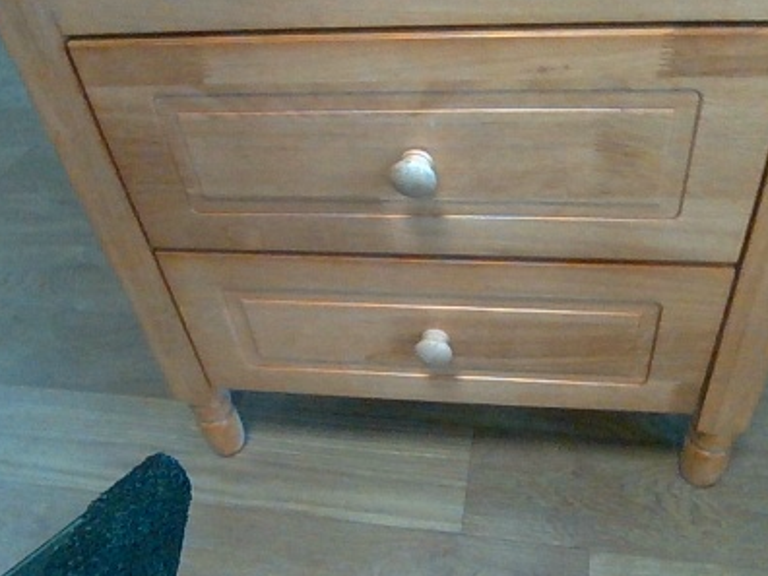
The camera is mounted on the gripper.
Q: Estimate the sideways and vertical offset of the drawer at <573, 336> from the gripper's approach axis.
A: 9.9 centimeters right / 20.8 centimeters down.
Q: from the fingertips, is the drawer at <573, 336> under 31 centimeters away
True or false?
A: False.
